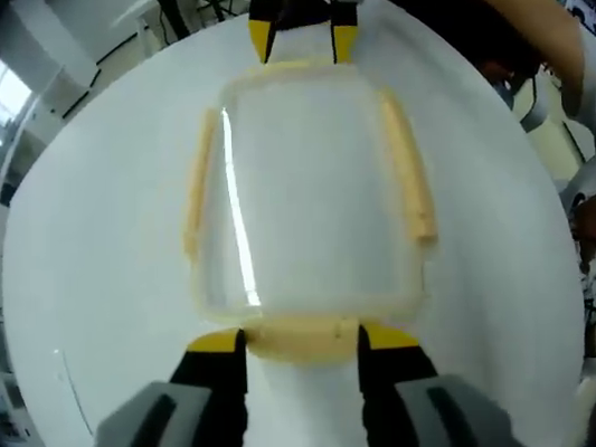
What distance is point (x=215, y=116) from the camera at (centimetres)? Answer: 18.4 centimetres.
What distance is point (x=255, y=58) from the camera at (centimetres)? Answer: 20.5 centimetres.
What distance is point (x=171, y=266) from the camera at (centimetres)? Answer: 14.9 centimetres.
